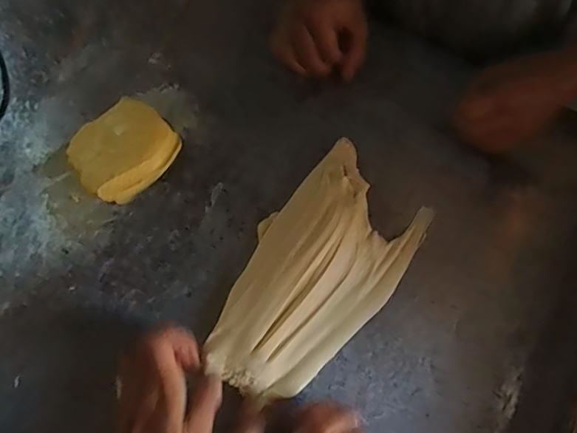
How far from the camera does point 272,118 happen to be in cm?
54.7

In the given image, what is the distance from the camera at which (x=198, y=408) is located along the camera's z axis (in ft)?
1.271

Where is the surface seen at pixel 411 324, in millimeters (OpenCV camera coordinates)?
(126, 110, 480)

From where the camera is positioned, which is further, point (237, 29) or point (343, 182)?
point (237, 29)

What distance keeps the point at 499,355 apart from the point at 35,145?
0.541 meters

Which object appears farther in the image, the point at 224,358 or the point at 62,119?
the point at 62,119

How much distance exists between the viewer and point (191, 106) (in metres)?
0.536

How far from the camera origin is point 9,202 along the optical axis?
1.626 ft

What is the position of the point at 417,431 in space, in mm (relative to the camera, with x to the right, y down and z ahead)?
(123, 206, 449)

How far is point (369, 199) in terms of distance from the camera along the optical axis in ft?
1.659

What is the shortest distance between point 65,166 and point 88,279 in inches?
5.10

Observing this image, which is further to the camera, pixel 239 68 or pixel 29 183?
pixel 239 68

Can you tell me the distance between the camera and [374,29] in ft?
1.909

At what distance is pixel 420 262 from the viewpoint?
1.642ft

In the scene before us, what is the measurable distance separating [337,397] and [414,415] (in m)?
0.076

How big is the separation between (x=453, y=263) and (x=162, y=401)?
1.058 ft

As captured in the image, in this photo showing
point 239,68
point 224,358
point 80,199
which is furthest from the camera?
point 239,68

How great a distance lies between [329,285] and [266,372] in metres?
0.103

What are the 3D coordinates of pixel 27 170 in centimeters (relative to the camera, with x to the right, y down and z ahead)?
(-28.3, -5.0, 50.8)

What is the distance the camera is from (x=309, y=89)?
554mm

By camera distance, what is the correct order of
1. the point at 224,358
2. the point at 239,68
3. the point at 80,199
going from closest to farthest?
1. the point at 224,358
2. the point at 80,199
3. the point at 239,68

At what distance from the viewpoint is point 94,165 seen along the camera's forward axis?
0.484m

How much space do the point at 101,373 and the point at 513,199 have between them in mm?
471
